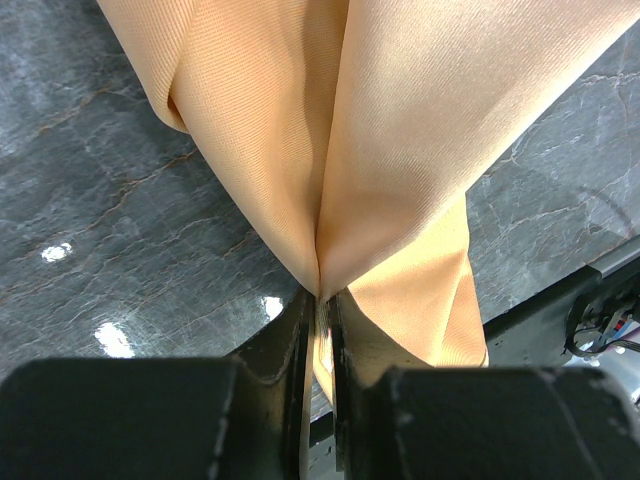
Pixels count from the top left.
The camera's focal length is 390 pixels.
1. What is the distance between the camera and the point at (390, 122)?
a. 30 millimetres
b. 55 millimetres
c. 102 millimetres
c. 102 millimetres
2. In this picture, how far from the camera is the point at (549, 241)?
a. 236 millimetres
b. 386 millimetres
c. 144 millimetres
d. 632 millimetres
a. 236 millimetres
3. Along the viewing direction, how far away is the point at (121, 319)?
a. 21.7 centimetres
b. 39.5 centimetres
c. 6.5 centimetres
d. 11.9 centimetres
d. 11.9 centimetres
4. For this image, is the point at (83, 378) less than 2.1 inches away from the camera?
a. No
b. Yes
b. Yes
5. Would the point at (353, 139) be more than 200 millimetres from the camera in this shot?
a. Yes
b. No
b. No
